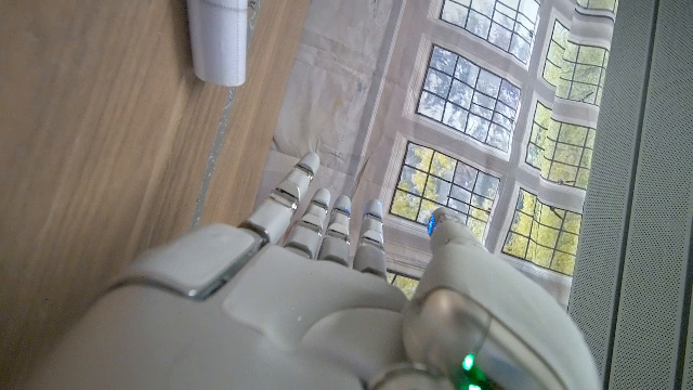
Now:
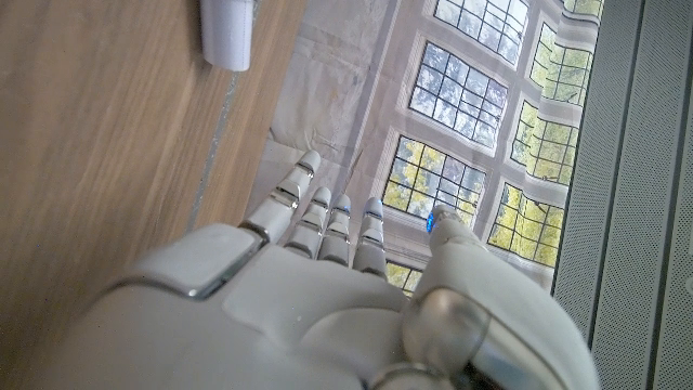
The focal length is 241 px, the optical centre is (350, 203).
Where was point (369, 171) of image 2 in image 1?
[376, 180]
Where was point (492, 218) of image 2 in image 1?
[506, 225]
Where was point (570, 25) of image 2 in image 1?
[583, 21]
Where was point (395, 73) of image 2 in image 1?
[401, 78]
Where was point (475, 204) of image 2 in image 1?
[489, 211]
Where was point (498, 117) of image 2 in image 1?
[512, 119]
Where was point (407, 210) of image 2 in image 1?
[417, 220]
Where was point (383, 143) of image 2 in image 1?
[391, 150]
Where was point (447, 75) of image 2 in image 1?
[456, 77]
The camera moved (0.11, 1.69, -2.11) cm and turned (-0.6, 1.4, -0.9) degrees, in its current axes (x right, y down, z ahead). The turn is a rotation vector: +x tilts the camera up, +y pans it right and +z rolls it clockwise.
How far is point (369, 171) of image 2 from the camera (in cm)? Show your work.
Same point in image 1: (376, 180)
Lens distortion: small
Corrected for the turn = (376, 180) rotated by (0.6, -1.4, 0.9) degrees = (370, 178)
Parallax in y = 178 - 171 = 7 px, too small to triangulate
Depth ≈ 56.8 cm
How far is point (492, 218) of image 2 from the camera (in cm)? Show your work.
Same point in image 1: (506, 225)
Lens distortion: small
Corrected for the turn = (506, 225) rotated by (0.6, -1.4, 0.9) degrees = (497, 225)
Parallax in y = 225 - 218 = 7 px, too small to triangulate
Depth ≈ 65.2 cm
